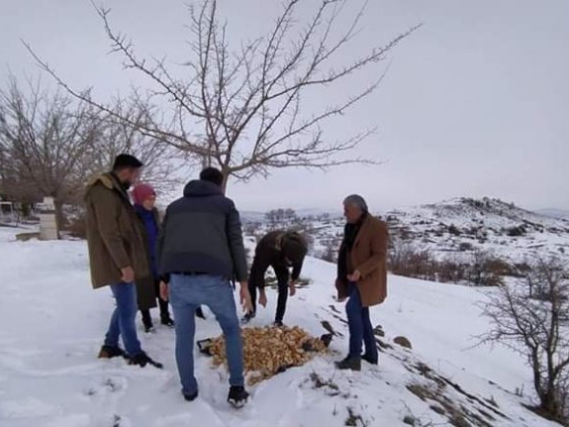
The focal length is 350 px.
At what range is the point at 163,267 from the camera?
2.65 metres

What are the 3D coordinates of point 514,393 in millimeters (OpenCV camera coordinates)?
(8069, 6347, 12442)

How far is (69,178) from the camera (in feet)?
50.7

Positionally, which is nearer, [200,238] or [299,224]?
[200,238]

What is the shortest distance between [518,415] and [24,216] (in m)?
32.1

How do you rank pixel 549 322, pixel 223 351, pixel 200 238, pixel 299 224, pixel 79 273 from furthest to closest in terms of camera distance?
pixel 549 322 → pixel 79 273 → pixel 299 224 → pixel 223 351 → pixel 200 238

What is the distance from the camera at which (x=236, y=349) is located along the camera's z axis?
280cm

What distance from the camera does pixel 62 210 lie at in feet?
66.6

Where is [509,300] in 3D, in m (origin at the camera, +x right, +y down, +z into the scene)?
(9.17, 3.57, 14.45)

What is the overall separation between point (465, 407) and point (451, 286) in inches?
1162

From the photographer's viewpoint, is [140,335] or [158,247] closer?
[158,247]

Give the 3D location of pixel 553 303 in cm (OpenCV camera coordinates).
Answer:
(1067, 358, 1407)

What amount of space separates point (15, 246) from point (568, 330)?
21.7m

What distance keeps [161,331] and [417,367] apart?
391 centimetres

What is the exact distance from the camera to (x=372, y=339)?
4.03 metres

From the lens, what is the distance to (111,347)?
138 inches

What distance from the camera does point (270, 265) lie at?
15.4 feet

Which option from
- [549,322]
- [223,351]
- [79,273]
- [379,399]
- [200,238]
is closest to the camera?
[200,238]

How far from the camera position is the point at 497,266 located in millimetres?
48561

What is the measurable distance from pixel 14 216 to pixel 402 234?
64.4 meters

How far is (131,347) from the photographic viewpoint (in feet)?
10.8

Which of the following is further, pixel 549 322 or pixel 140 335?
pixel 549 322

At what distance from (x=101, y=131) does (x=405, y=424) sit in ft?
51.6
